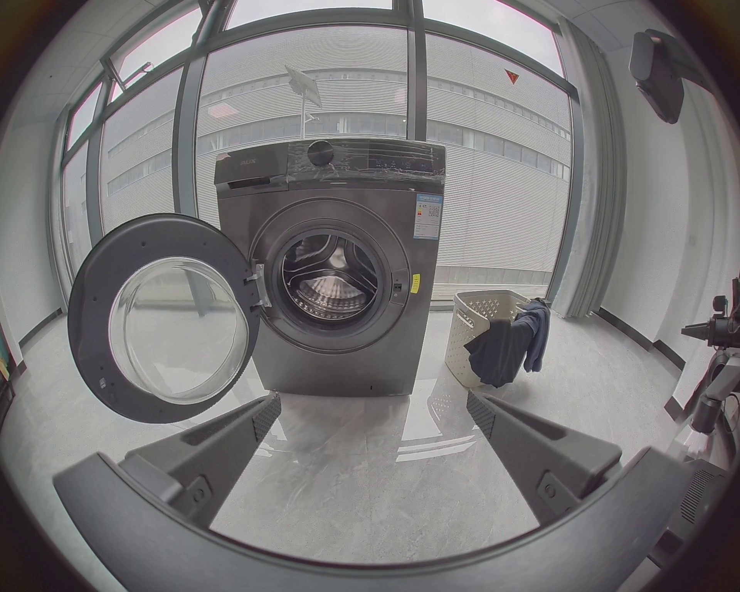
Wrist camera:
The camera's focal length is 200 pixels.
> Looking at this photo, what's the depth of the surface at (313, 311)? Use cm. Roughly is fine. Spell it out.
sixty-seven centimetres
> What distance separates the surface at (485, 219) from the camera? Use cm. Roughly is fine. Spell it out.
one hundred twenty-three centimetres
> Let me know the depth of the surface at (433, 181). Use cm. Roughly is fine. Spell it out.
forty-two centimetres
